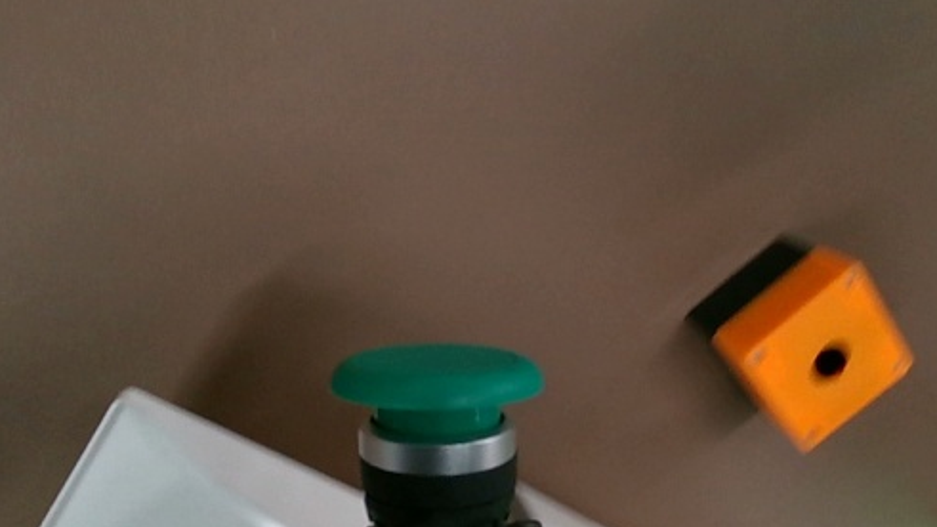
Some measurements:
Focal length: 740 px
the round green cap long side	1.4 inches
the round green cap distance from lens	4.9 inches
